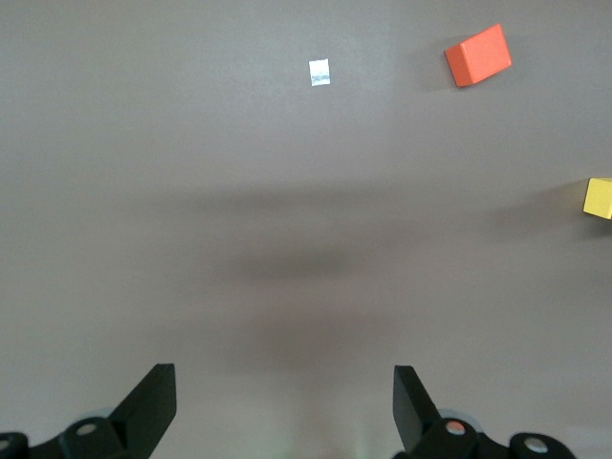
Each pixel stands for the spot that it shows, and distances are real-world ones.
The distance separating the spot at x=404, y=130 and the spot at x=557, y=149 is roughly 21.7 cm.
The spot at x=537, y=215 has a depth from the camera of 53.7 cm.
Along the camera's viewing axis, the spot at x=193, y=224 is 52.1 cm out.
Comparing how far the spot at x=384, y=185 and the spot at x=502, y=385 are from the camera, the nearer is the spot at x=384, y=185.
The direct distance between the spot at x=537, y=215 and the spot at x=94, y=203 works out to 63.1 cm.
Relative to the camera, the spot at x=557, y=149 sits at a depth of 51.0 cm.
